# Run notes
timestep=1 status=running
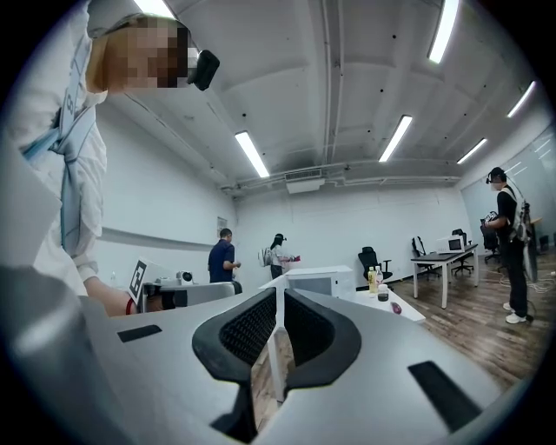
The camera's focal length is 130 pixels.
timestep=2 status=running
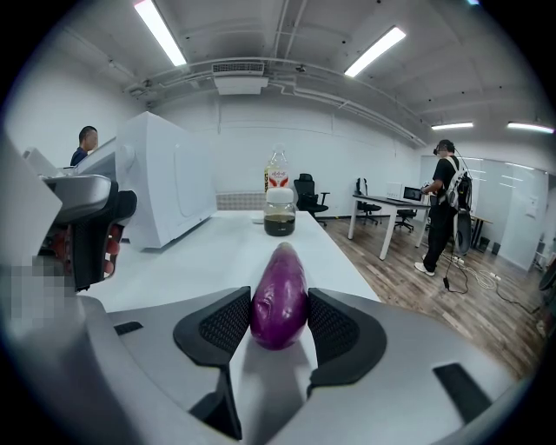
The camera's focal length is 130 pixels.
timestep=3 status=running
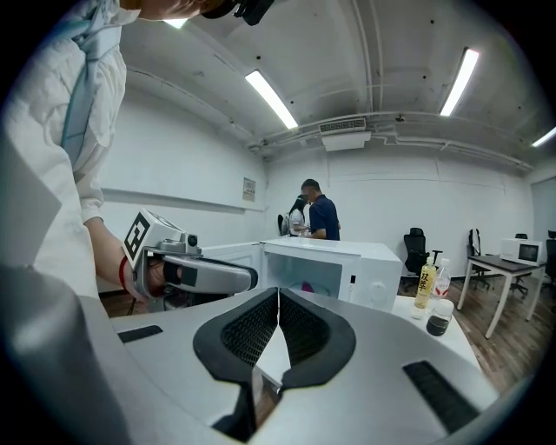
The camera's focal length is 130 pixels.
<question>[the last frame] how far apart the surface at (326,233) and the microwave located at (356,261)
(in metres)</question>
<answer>0.84 meters</answer>
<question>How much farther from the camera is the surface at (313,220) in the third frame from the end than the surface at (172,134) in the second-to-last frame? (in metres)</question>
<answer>3.25 meters</answer>
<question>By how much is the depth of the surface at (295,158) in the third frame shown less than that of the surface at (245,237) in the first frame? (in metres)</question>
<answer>0.55 meters</answer>
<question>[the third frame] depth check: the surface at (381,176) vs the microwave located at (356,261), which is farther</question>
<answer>the surface at (381,176)</answer>
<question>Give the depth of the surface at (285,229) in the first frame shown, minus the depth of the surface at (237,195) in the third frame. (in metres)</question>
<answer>0.74 meters</answer>
